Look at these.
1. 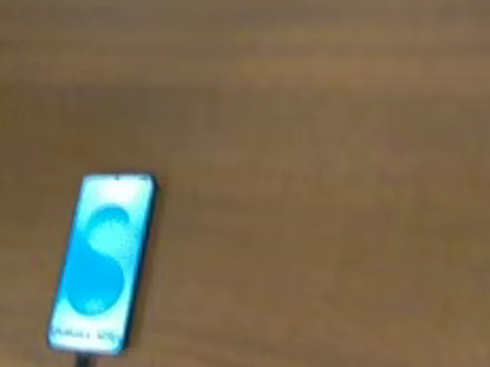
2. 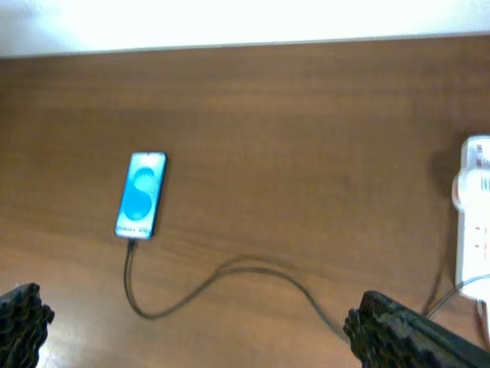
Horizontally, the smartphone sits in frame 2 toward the left.
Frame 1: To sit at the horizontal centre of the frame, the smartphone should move right.
